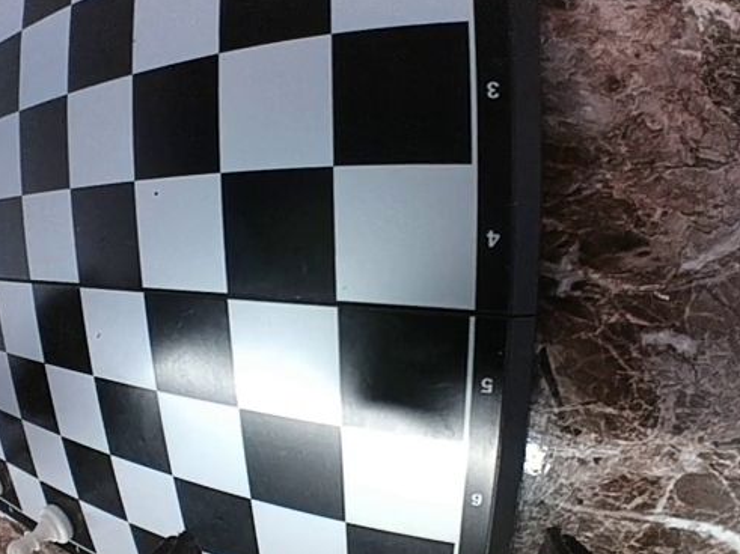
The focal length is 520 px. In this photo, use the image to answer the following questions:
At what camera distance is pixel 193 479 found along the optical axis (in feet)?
0.499

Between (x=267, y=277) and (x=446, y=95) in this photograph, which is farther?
(x=267, y=277)

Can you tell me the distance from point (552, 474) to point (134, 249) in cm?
13.5

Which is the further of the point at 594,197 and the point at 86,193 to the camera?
the point at 86,193

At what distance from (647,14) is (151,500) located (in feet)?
0.698

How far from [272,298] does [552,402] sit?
0.077 meters

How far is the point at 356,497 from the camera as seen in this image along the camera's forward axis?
131 millimetres

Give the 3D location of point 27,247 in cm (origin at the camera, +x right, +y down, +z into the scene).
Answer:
(-12.6, -1.2, 16.2)

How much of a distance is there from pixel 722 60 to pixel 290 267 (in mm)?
117

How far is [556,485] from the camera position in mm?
128

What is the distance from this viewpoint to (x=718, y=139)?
9.9 centimetres

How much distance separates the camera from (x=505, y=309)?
0.357ft

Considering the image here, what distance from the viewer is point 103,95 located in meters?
0.137

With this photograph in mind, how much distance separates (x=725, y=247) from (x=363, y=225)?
0.285ft

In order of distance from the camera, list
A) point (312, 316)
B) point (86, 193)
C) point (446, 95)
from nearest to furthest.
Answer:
point (446, 95)
point (312, 316)
point (86, 193)

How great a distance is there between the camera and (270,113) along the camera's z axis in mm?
119

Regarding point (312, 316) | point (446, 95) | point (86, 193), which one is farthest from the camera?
point (86, 193)

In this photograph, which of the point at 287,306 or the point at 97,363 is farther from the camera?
the point at 97,363

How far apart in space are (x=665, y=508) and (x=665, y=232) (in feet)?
0.250

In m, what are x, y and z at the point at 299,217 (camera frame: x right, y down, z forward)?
(-0.017, -0.014, 0.122)

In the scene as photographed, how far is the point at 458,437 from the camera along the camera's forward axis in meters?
0.118

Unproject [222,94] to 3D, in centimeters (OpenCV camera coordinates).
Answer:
(-3.7, -4.7, 12.3)

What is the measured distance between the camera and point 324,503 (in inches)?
5.33
